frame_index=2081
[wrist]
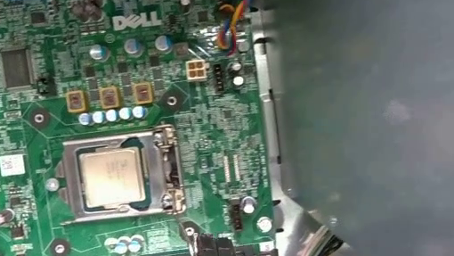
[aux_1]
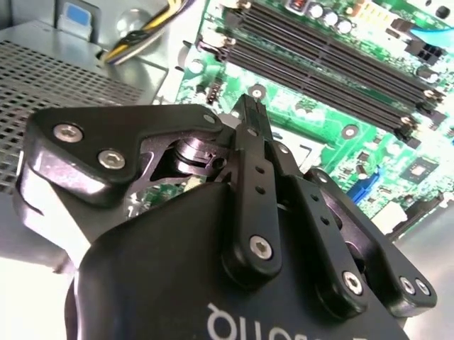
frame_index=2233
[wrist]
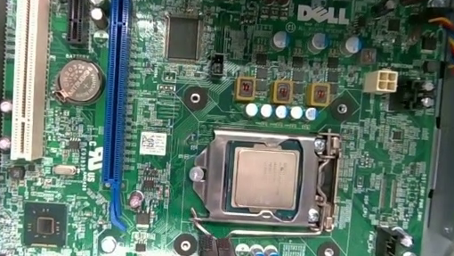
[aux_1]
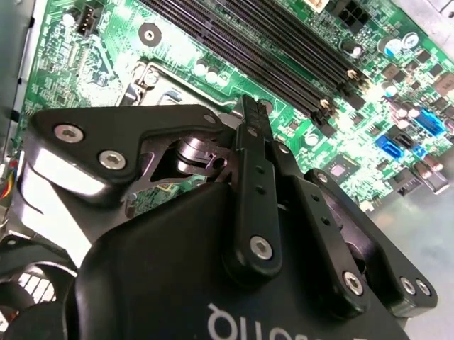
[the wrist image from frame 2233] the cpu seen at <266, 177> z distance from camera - 7.0 in
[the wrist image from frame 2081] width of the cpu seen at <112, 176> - 1.4 in
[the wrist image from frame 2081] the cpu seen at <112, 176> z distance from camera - 7.8 in
